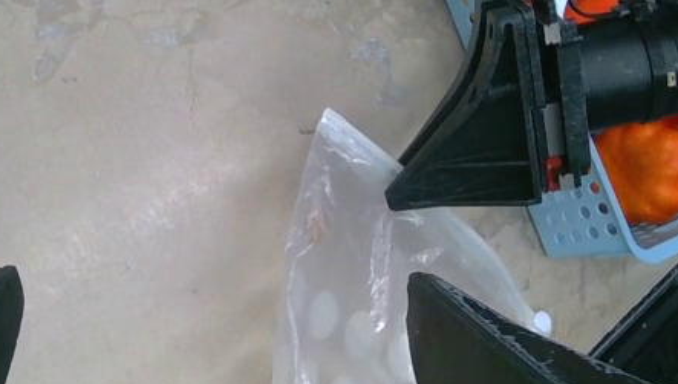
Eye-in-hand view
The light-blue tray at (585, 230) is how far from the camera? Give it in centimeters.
49.2 centimeters.
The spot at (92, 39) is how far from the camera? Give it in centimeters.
40.2 centimeters.
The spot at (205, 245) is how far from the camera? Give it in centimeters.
41.1 centimeters.
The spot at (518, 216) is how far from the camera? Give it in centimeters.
53.5 centimeters.
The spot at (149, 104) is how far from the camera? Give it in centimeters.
41.1 centimeters.
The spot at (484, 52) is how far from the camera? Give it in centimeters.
34.3 centimeters.
